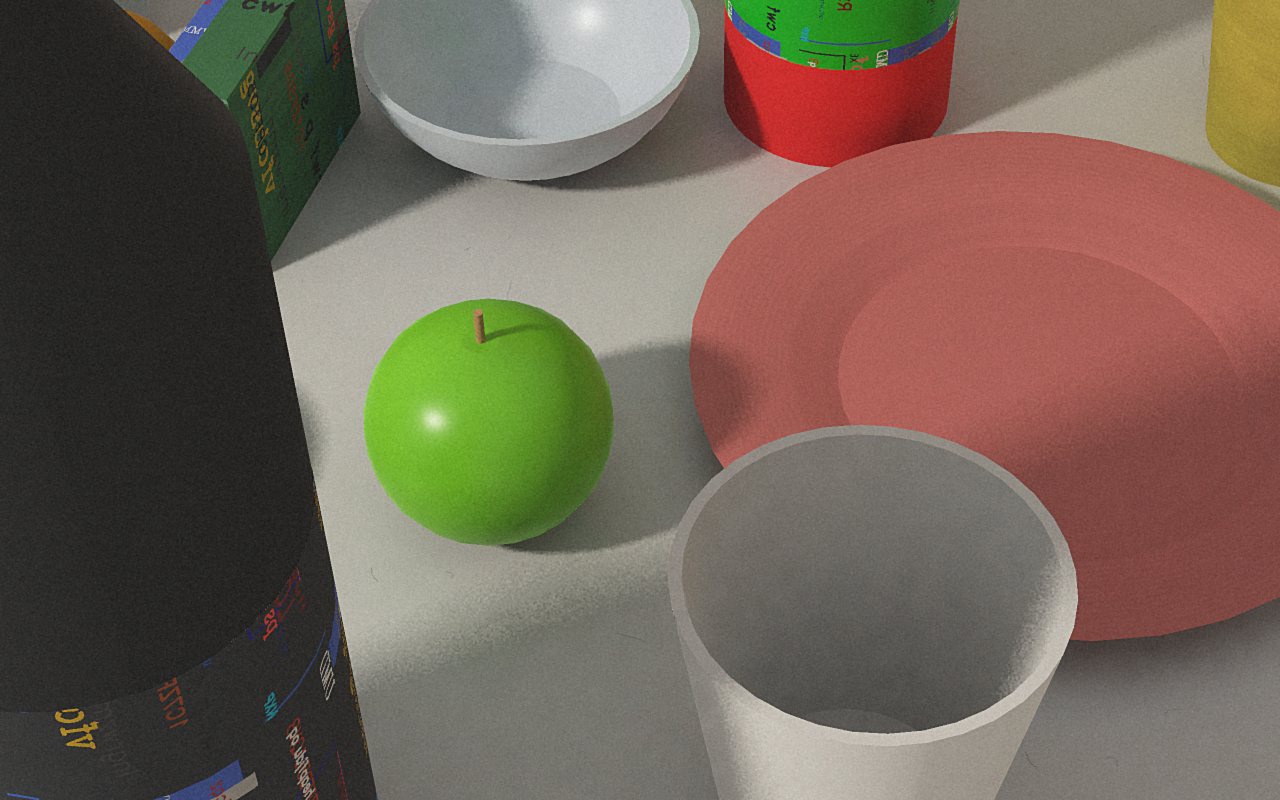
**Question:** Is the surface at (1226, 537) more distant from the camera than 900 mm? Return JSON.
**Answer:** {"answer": false}

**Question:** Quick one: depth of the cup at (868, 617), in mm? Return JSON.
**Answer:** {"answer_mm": 524}

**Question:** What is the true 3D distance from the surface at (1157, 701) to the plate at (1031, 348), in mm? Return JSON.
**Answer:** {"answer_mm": 126}

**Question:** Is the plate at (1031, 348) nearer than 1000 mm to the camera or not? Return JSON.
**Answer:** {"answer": true}

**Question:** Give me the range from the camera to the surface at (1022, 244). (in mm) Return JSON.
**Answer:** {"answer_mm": 663}

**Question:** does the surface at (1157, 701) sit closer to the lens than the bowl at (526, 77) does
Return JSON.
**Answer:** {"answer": true}

